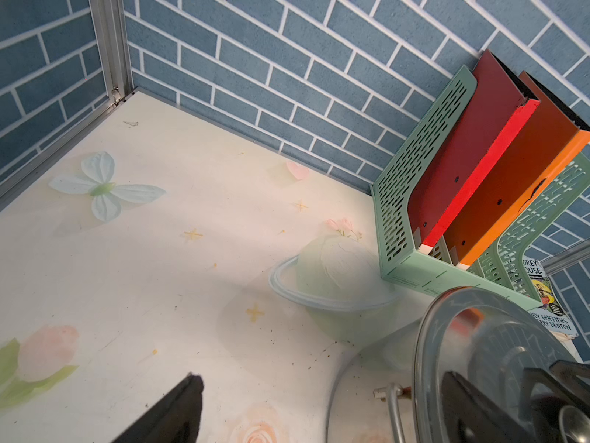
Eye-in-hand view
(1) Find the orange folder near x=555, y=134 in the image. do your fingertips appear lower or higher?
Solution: The fingertips are lower in the image.
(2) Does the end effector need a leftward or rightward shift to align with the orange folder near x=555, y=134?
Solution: To bring the tool in line with the orange folder near x=555, y=134, nudge it right.
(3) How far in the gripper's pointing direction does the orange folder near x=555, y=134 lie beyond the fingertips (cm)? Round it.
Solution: The remaining forward travel before the fingers are even with the orange folder near x=555, y=134 is 25 centimetres.
